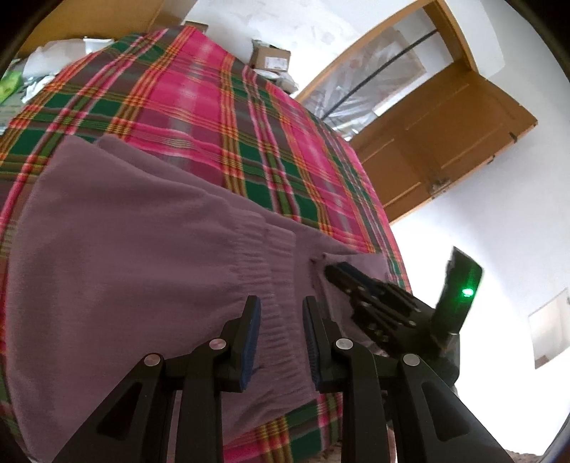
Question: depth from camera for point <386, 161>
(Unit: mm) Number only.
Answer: 1536

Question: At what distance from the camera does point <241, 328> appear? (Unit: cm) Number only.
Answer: 9

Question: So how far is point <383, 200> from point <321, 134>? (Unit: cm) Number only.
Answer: 115

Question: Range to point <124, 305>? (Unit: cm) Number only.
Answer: 9

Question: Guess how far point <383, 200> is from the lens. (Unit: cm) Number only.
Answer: 150

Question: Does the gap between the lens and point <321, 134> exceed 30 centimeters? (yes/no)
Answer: yes

